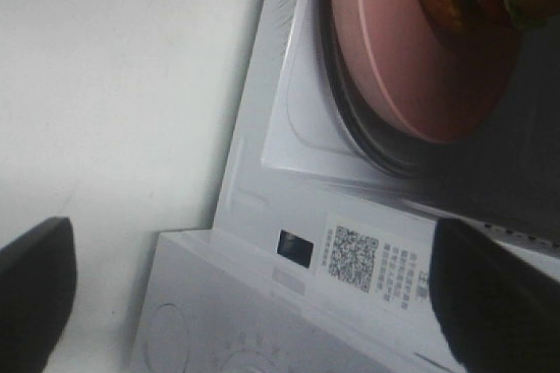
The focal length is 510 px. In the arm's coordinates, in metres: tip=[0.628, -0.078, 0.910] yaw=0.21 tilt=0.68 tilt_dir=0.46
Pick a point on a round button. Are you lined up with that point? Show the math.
Round button: at (166, 346)
Spot straight below the gripper: (44, 132)
Error right in the picture ≈ 0.040 m
Error up in the picture ≈ -0.110 m
Picture right, in the arm's axes = (cos(yaw), sin(yaw)) = (cos(0.21), sin(0.21)) = (0.978, 0.208)
Picture up, in the arm's axes = (-sin(yaw), cos(yaw)) = (-0.208, 0.978)
Move = error right * picture right + error up * picture up = 0.040 * (0.978, 0.208) + (-0.110) * (-0.208, 0.978) = (0.062, -0.099) m
New position = tip + move = (0.628, -0.078) + (0.062, -0.099) = (0.690, -0.177) m
Length of the move = sqrt(0.062^2 + (-0.099)^2) = 0.117 m
Lined up (within 0.02 m)? 0.117 >= 0.02, so no
